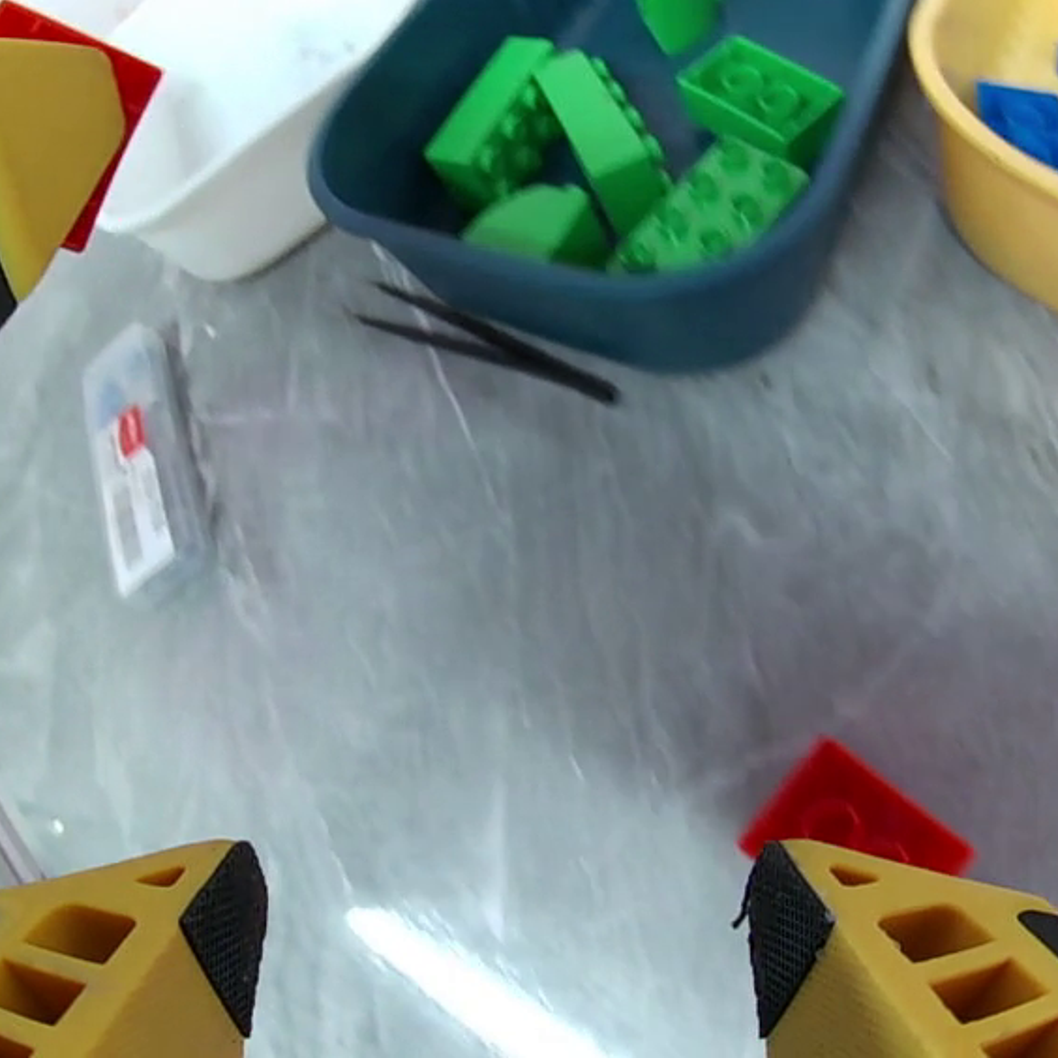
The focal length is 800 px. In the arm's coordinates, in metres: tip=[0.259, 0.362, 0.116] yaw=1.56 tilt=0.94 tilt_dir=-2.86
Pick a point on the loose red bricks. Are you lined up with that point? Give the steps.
Loose red bricks: at (854, 815)
Spot straight below the gripper: (665, 846)
Gap right in the picture ≈ 0.047 m
Gap up in the picture ≈ 0.004 m
Picture right, in the arm's axes = (cos(yaw), sin(yaw)) = (cos(1.56), sin(1.56)) = (0.011, 1.000)
Picture up, in the arm's axes = (-sin(yaw), cos(yaw)) = (-1.000, 0.011)
Move = gap right × picture right + gap up × picture up = 0.047 × (0.011, 1.000) + 0.004 × (-1.000, 0.011) = (-0.003, 0.047) m
Goal = tip + move = (0.259, 0.362) + (-0.003, 0.047) = (0.256, 0.409) m
Distance to move = √((-0.003)² + 0.047²) = 0.047 m
Lined up (within 0.02 m)? 0.047 ≥ 0.02, so no
